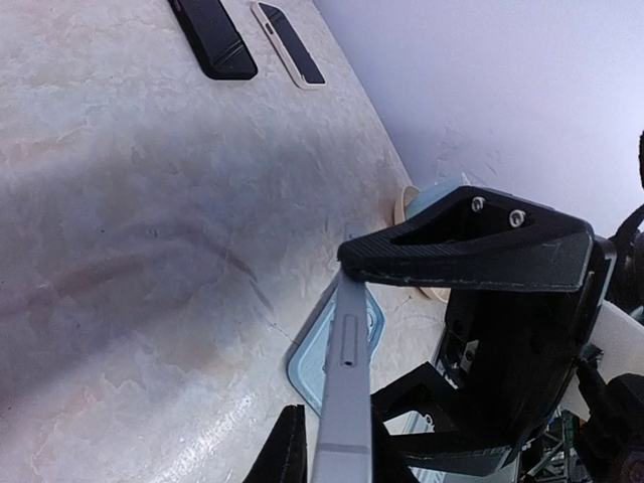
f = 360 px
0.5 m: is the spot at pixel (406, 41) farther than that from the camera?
Yes
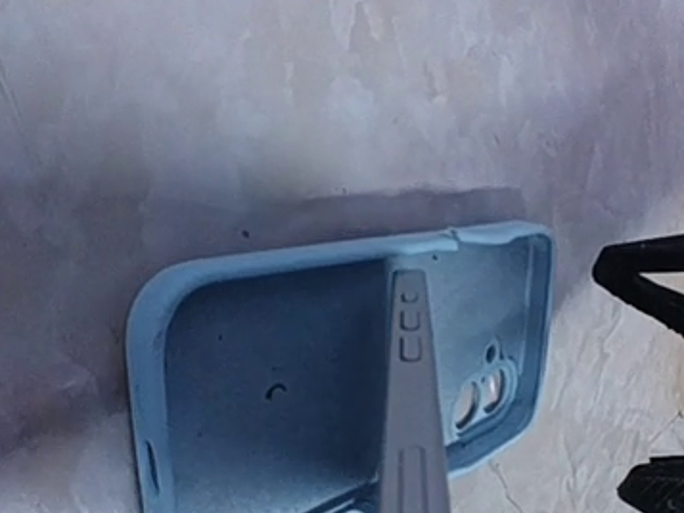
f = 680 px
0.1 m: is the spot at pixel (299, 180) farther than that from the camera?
Yes
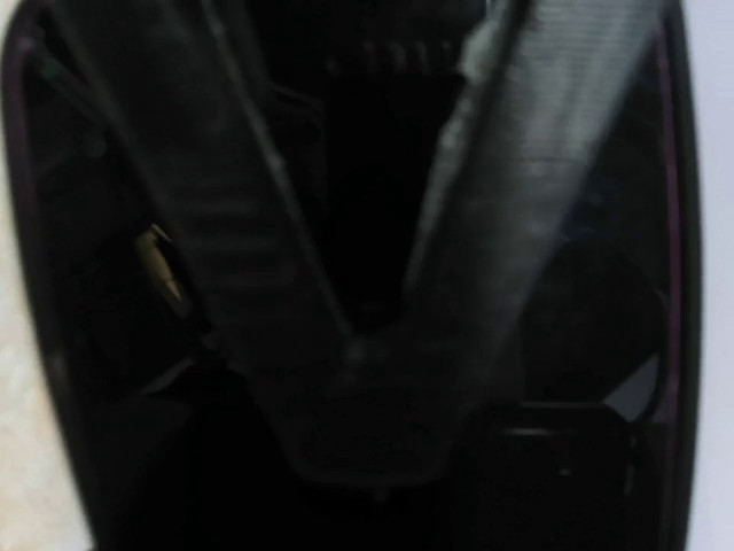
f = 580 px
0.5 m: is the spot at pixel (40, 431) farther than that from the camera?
No
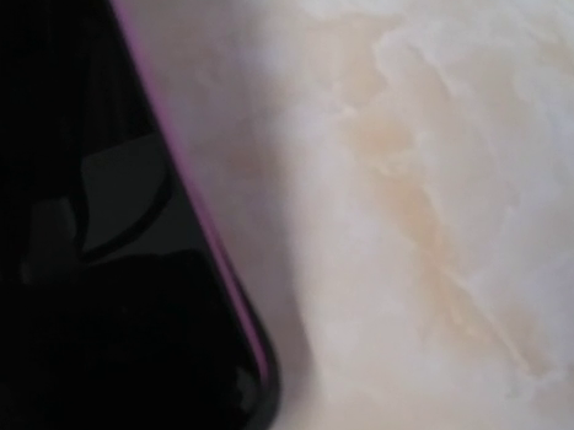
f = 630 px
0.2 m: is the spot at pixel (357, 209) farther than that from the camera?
No
